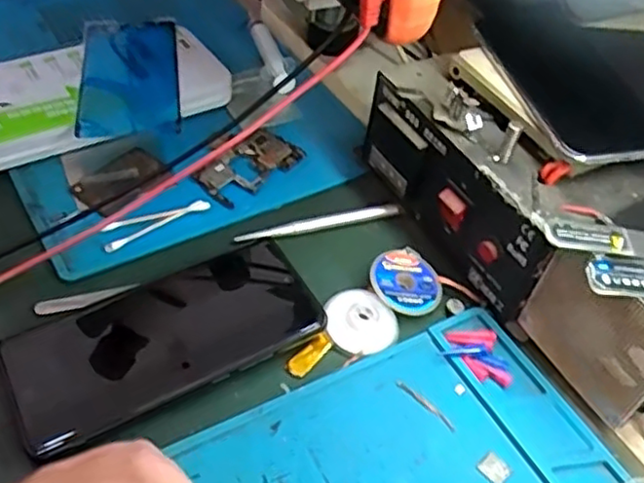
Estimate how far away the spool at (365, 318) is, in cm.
39.5
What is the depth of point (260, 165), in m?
0.481
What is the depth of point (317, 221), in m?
0.453
